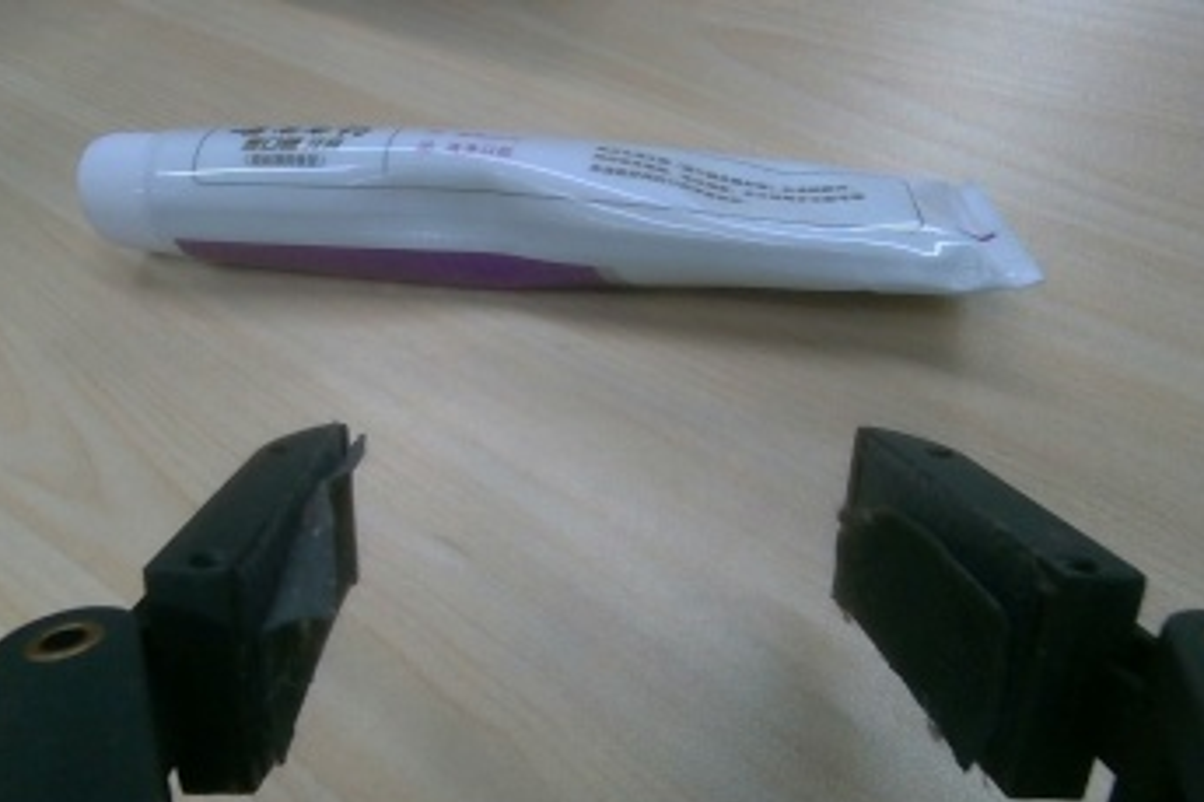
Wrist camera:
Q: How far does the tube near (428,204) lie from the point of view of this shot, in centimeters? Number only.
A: 15.9
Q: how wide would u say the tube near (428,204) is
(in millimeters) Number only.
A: 29
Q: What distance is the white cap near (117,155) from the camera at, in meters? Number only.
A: 0.171
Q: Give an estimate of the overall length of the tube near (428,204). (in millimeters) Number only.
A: 201
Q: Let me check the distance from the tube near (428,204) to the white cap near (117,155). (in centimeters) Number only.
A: 7.5
